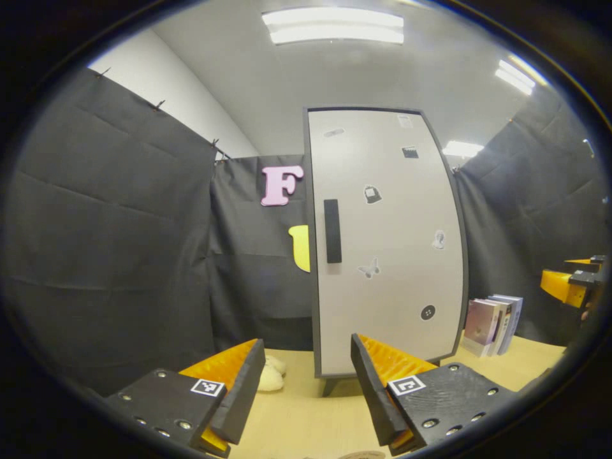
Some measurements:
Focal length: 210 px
Give me the depth of point <150, 309>.
Answer: Roughly 63.1 centimeters
how far away is point <293, 211> from the camera in this shot
Answer: Roughly 131.1 centimeters
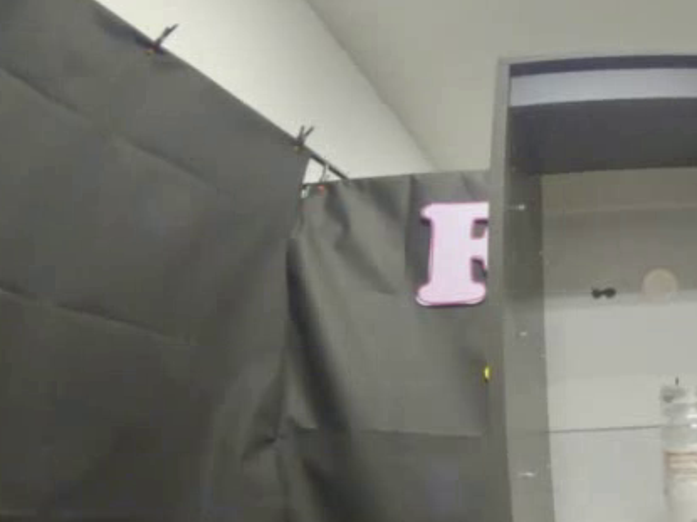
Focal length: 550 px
Give me the depth of point <288, 99>.
Answer: Roughly 226.6 centimeters
how far away is point <390, 4> from the camera in this shot
Answer: Roughly 242.3 centimeters
